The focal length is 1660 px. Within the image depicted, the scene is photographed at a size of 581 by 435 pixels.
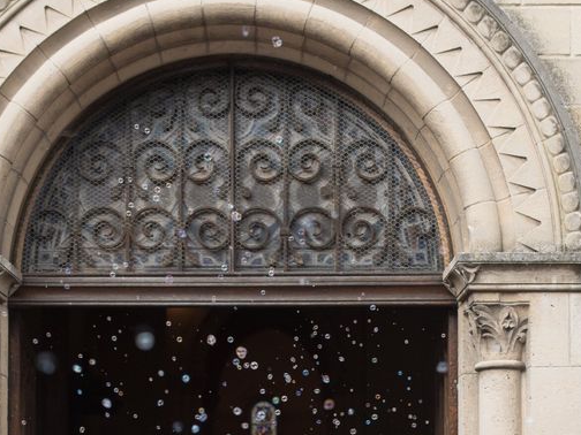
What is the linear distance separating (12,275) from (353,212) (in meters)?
1.96

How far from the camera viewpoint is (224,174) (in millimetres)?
9486

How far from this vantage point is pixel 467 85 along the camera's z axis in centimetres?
894

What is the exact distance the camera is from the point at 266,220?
9.49m

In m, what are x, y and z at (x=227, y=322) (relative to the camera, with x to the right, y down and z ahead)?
(-0.62, 1.05, 16.49)

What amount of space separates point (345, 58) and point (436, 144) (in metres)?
0.70

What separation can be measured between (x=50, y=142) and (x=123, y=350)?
6733 millimetres

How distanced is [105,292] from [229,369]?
7223mm

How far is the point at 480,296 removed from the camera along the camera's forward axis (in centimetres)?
886

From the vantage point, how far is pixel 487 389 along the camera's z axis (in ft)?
29.1

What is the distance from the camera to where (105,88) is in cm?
937

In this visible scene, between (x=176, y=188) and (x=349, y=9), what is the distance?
56.4 inches

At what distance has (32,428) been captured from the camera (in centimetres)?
982

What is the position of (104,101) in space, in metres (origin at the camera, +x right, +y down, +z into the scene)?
(-1.07, -0.66, 9.49)

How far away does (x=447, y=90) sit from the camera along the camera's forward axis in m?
9.01

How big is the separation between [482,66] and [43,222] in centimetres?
265

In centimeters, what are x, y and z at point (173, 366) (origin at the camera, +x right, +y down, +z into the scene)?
(-114, 146, 1623)

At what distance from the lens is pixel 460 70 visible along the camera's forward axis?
29.3 ft
